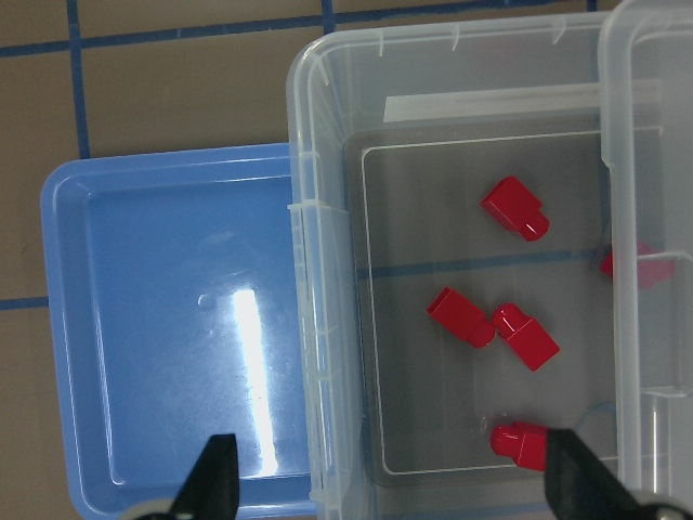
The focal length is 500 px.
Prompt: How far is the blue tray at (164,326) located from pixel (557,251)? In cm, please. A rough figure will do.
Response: They're about 38 centimetres apart.

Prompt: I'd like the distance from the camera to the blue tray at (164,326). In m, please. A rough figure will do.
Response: Roughly 0.48 metres.

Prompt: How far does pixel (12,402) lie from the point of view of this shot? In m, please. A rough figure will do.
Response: Depth: 0.48 metres.

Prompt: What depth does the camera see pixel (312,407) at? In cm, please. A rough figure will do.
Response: Roughly 30 centimetres.

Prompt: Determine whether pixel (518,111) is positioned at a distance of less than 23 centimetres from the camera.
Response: No.

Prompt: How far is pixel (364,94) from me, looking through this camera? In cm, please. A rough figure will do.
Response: Maybe 38 centimetres.

